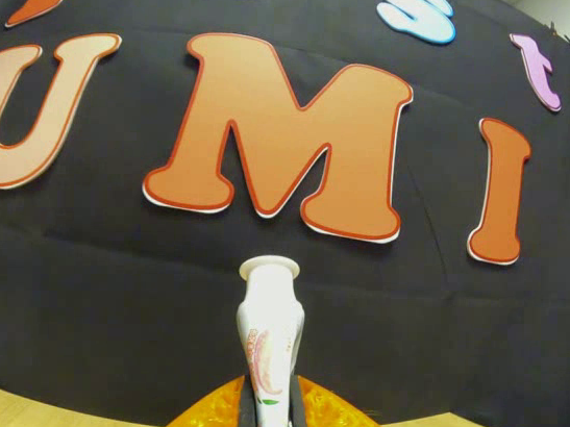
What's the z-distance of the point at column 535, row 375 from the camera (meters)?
0.617 meters, roughly.

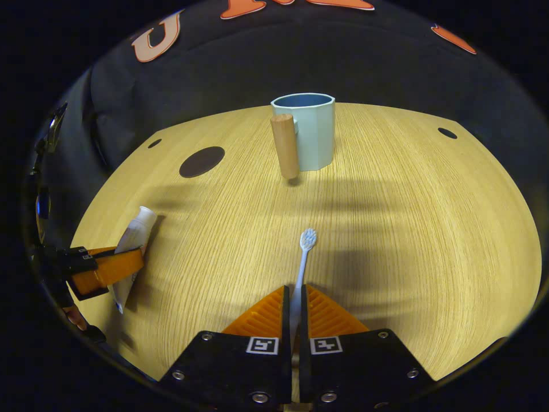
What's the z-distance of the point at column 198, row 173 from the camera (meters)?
0.295 meters, roughly.

